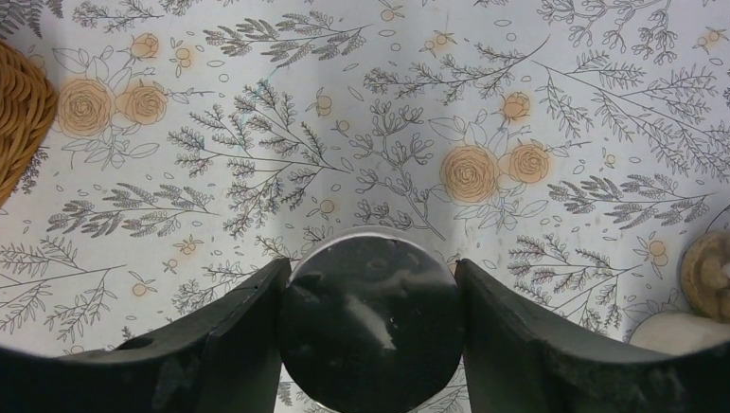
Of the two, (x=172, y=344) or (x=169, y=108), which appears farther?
(x=169, y=108)

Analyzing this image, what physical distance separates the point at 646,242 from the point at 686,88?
0.359ft

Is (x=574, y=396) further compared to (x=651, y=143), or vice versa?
(x=651, y=143)

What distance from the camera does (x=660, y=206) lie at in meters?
0.270

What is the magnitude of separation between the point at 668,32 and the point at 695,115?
6.0cm

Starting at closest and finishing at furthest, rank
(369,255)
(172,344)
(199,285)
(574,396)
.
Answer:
(574,396)
(172,344)
(369,255)
(199,285)

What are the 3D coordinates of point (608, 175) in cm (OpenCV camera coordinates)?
(16.4, -2.1, 27.1)

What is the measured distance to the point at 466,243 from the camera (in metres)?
0.269

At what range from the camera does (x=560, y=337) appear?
7.4 cm

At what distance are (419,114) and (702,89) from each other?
0.195 metres

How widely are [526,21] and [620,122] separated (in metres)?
0.094

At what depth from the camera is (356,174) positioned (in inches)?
10.74

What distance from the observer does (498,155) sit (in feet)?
0.895

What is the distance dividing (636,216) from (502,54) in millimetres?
142

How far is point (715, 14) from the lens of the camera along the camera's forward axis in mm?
277

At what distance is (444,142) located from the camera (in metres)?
0.274

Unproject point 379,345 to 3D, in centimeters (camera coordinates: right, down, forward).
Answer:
(0.4, 3.9, 11.4)

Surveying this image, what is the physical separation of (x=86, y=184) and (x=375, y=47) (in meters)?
0.212

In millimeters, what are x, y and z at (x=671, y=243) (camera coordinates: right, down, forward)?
(207, 25, 268)

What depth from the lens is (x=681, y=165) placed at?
271mm

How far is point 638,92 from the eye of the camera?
0.275 metres

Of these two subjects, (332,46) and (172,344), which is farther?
(332,46)

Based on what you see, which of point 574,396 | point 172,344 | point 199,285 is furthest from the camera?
point 199,285
